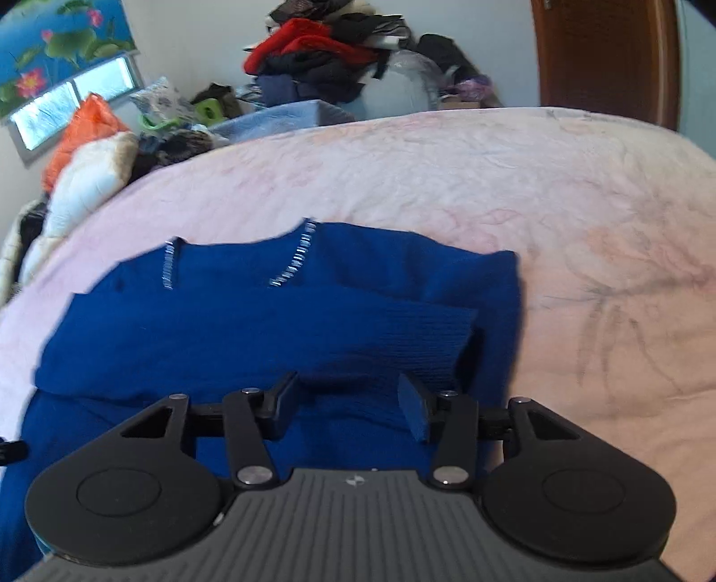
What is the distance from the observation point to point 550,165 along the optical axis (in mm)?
286

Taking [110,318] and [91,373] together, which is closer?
[91,373]

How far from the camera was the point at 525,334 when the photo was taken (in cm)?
16.6

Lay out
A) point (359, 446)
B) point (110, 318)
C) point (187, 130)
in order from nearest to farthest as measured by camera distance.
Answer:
point (359, 446), point (110, 318), point (187, 130)

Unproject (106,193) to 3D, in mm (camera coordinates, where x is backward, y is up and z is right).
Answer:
(-607, 251, -594)

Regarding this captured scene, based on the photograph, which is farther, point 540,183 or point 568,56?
point 568,56

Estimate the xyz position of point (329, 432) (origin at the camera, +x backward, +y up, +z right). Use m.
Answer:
(-0.150, -0.064, -0.012)

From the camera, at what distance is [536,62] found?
142.8cm

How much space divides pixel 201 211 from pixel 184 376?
276mm

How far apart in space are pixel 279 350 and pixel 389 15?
2.083 meters

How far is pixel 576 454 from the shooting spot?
0.178ft

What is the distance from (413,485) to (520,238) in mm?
216

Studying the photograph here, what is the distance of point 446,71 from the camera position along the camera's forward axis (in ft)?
4.720

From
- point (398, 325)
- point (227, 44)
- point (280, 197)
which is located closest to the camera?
point (398, 325)

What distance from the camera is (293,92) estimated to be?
4.388 ft

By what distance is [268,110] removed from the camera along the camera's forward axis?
0.790 meters

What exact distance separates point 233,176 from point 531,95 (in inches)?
80.72

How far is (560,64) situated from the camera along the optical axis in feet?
4.383

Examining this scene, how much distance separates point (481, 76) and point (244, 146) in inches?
62.43

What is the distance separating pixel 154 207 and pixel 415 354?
51.3 cm

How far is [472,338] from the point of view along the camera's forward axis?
0.531 ft

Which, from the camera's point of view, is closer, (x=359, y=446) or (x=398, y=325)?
(x=359, y=446)

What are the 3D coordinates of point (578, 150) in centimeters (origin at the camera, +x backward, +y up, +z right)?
(-30.0, 17.5, 26.5)
